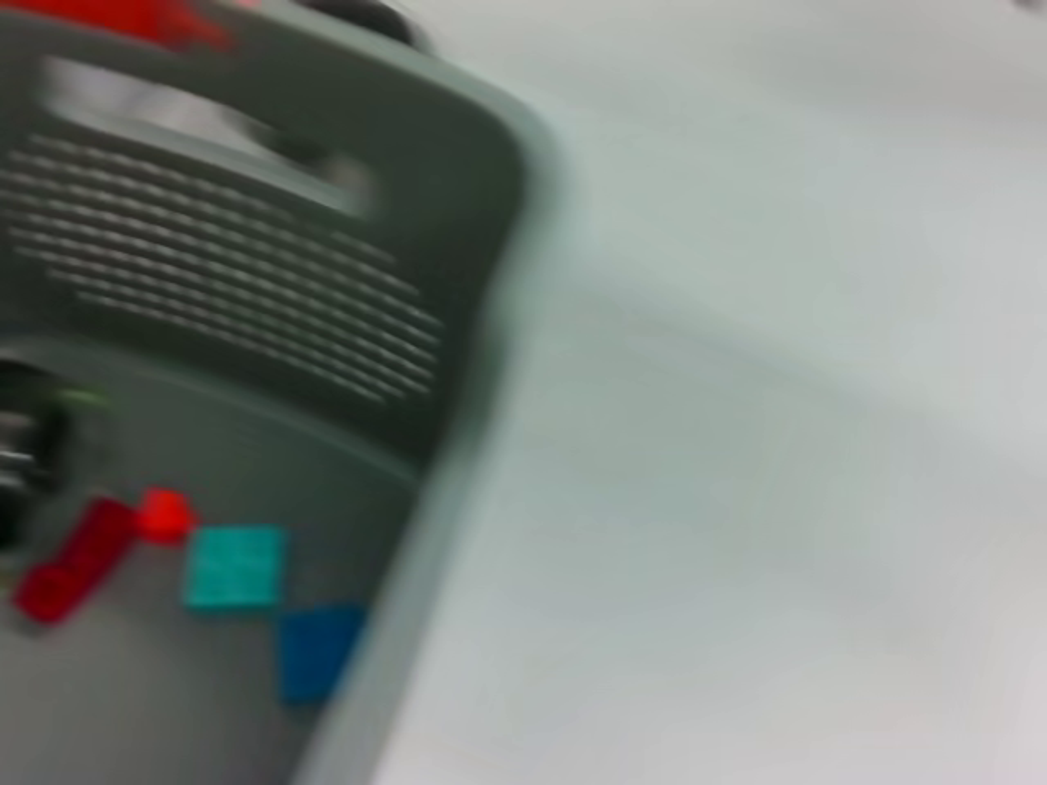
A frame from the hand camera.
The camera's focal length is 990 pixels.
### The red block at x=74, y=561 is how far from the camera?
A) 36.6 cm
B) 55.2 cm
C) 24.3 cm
A

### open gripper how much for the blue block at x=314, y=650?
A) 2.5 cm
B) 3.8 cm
A

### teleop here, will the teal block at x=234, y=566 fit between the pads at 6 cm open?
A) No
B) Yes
B

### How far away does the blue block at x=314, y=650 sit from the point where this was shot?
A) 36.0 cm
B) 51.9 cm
A

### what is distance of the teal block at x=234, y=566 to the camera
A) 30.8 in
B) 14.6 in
B

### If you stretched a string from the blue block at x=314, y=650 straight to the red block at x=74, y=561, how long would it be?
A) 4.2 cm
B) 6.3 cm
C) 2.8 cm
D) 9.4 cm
D

